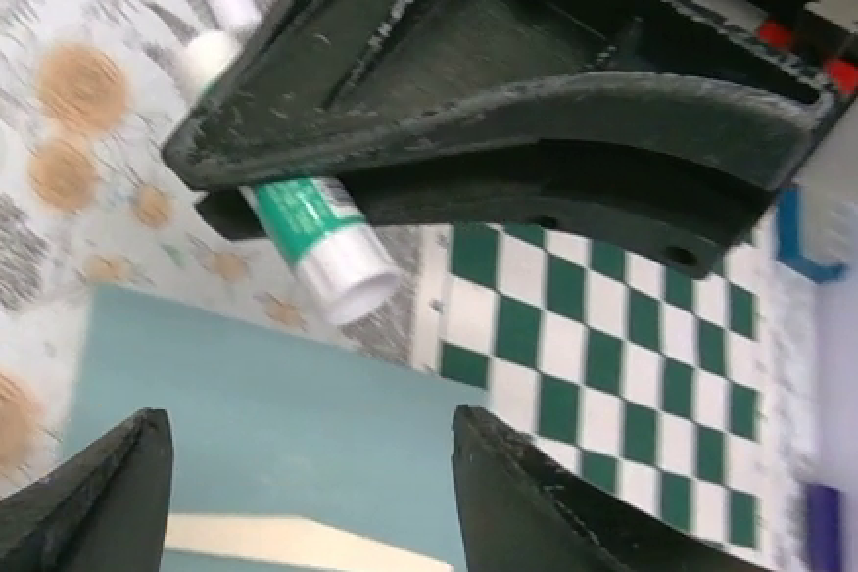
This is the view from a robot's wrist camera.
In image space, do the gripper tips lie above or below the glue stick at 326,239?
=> below
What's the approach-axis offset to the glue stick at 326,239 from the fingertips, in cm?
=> 4.1
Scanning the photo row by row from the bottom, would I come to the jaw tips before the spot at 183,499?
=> no
